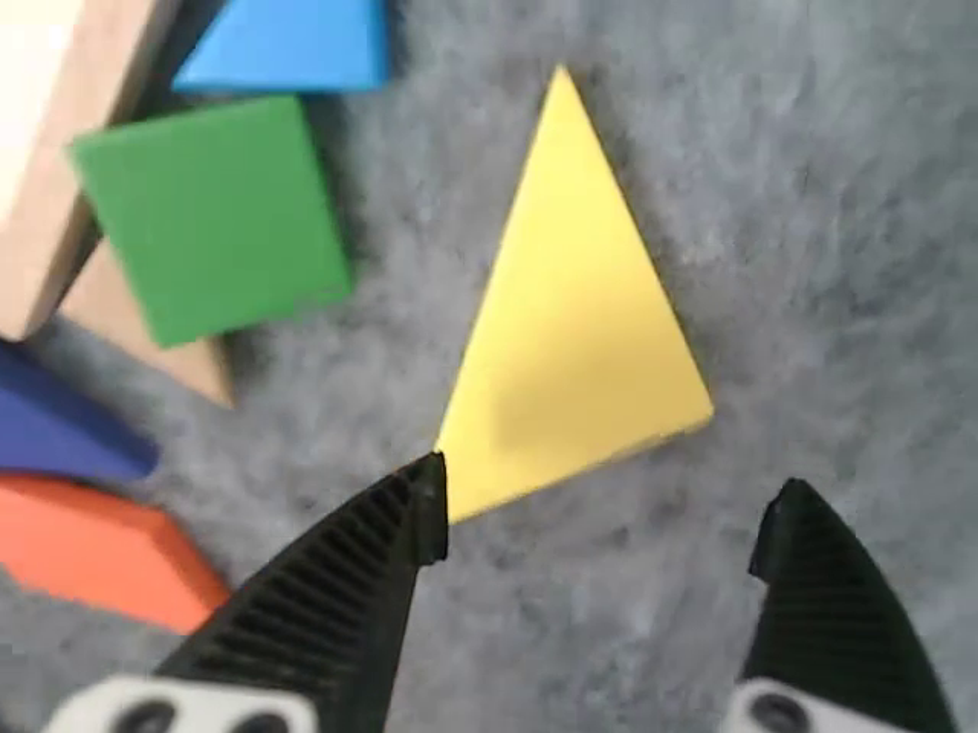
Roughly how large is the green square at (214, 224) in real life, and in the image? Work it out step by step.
Physical span ≈ 3.6 cm
Endpoints: (182, 115), (245, 326)
Span in pixels = √((245 - 182)² + (326 - 115)²) = 220 px
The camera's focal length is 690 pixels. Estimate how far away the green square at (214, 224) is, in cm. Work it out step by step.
Depth = focal length · physical span / span in pixels = 690 · 3.6 / 220 = 11.3 cm
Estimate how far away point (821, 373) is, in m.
0.140
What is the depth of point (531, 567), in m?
0.163
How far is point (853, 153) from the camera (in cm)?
12.2
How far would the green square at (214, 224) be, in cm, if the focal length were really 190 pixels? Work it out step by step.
Depth = focal length · physical span / span in pixels = 190 · 3.6 / 220 = 3.1 cm
